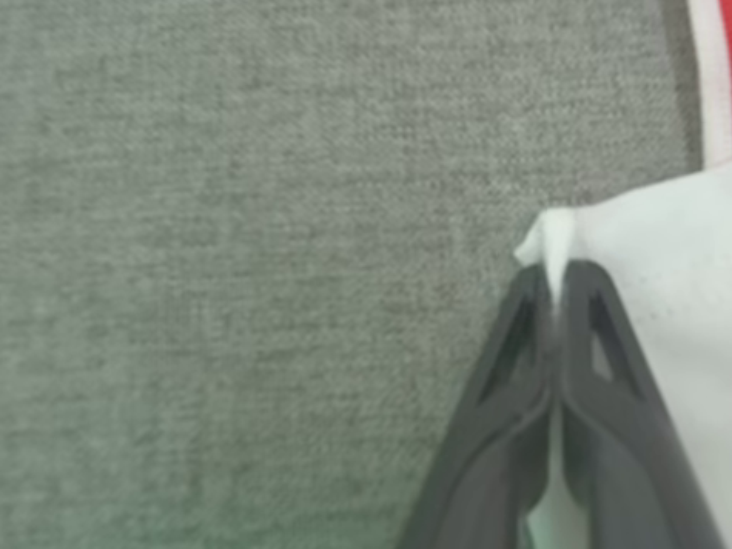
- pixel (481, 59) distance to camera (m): 0.108
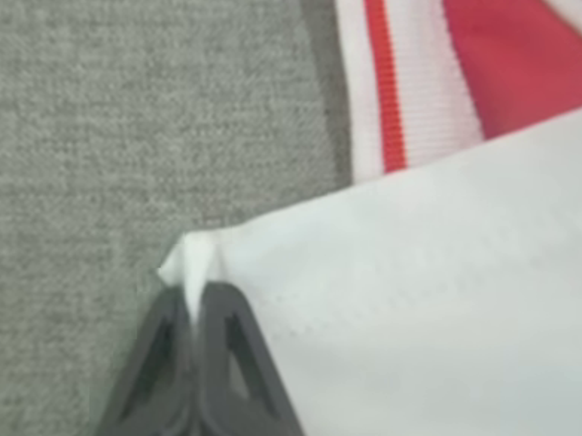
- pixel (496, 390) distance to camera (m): 0.099
